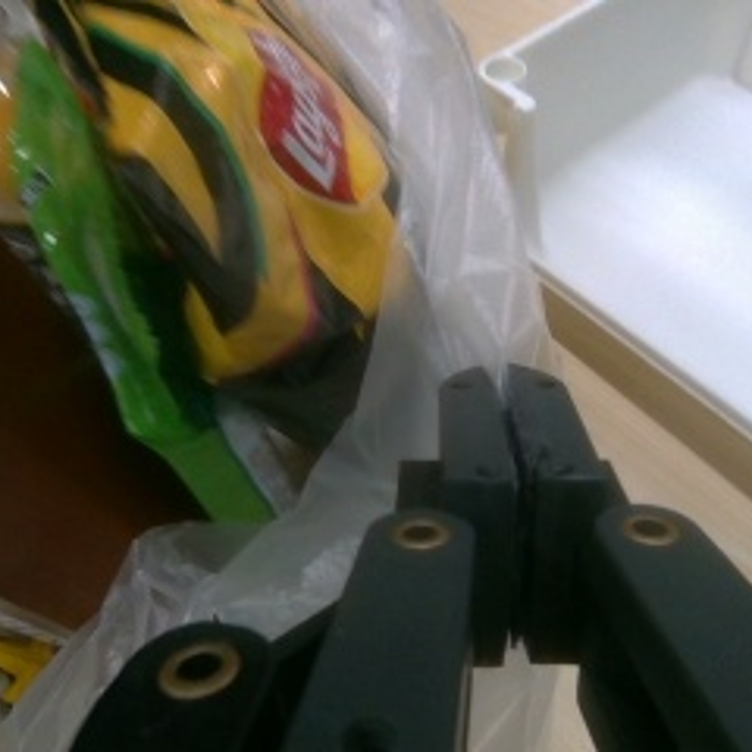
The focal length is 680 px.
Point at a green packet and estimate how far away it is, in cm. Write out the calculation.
Pixel: (54, 180)
Opposite edges: (19, 64), (232, 517)
Apparent span = sqrt((232 - 19)^2 + (517 - 64)^2) = 501 px
Physical span: about 12.5 cm
Depth = focal length * physical span / apparent span = 680 * 12.5 / 501 = 17.0 cm
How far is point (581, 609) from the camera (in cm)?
7.9
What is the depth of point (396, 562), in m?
0.065
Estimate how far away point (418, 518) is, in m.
0.072
